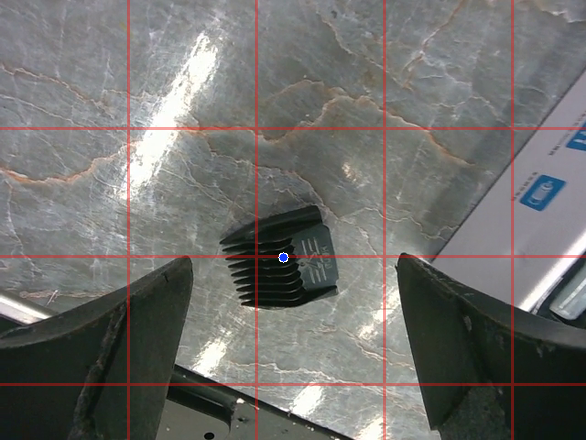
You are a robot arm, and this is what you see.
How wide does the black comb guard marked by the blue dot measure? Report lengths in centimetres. 5.4
